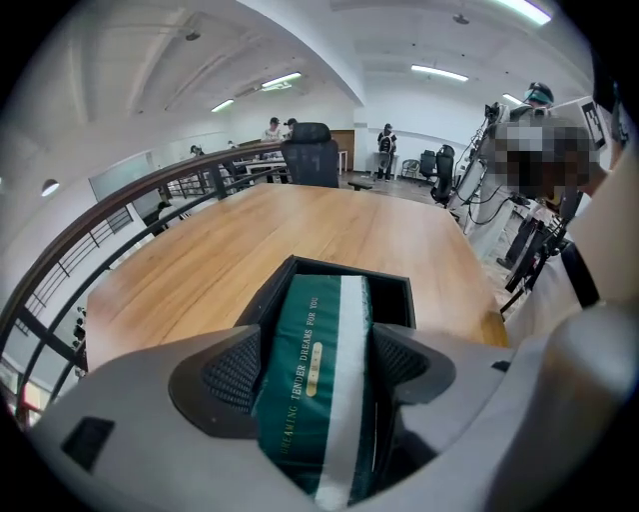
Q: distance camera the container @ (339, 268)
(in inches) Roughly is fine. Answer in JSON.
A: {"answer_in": 6}
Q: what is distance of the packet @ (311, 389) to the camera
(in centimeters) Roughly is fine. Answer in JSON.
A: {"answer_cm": 6}
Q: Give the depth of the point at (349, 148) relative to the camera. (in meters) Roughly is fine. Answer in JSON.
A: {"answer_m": 4.28}
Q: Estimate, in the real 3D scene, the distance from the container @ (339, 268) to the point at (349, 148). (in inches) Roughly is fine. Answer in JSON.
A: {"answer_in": 216}
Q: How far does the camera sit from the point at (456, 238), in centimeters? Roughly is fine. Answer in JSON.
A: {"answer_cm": 34}
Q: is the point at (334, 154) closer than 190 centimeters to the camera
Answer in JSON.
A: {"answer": true}
